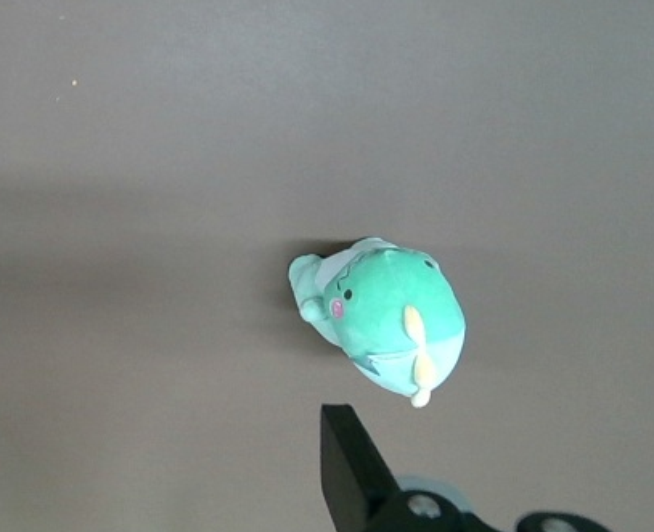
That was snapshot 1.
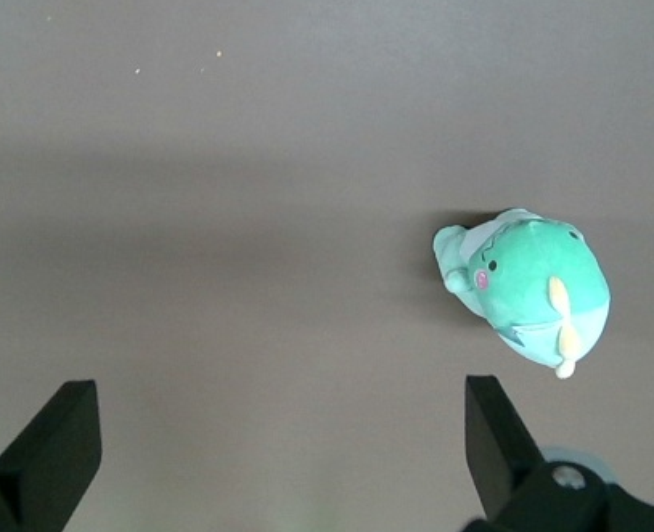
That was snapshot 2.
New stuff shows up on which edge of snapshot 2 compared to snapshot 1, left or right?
left
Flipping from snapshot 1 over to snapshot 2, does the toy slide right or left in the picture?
right
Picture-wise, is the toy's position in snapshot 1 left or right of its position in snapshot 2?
left
